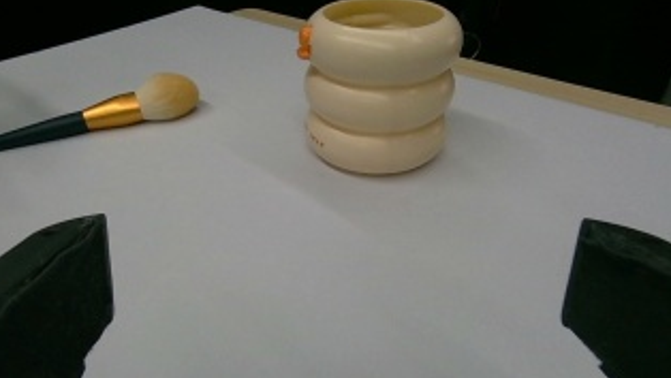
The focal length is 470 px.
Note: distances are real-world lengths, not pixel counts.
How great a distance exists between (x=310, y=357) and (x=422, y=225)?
111 millimetres

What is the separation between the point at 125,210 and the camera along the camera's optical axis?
11.52 inches

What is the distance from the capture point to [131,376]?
7.76 inches

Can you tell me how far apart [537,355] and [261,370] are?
0.398ft

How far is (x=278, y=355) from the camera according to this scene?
20.9 centimetres

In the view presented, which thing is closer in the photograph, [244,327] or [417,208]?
[244,327]

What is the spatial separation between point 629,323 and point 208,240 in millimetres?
226

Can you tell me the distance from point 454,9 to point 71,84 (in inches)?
59.44

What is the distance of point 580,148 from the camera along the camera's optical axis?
0.36 metres

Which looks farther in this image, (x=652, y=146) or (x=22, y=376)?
(x=652, y=146)

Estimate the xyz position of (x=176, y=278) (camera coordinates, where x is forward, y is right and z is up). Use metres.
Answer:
(0.245, -0.087, -0.049)

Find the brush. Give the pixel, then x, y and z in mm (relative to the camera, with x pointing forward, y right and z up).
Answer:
[77, 118], at (368, -215, 59)

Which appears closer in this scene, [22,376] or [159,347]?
[22,376]

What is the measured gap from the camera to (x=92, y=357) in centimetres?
20.4

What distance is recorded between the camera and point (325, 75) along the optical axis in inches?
11.76

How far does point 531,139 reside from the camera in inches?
14.42

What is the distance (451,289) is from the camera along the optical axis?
0.24 m

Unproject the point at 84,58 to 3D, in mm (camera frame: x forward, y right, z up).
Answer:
(519, -295, 154)
